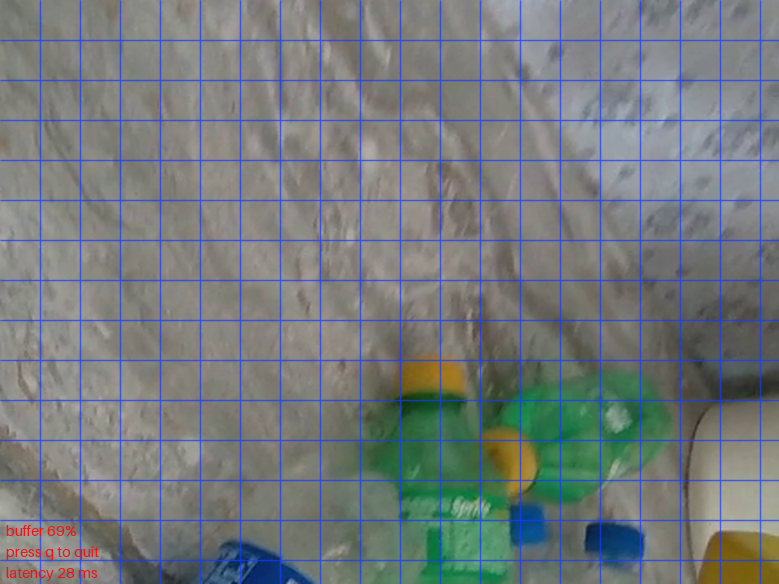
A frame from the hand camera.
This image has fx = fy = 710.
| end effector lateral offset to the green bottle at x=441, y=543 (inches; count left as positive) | -1.5 |
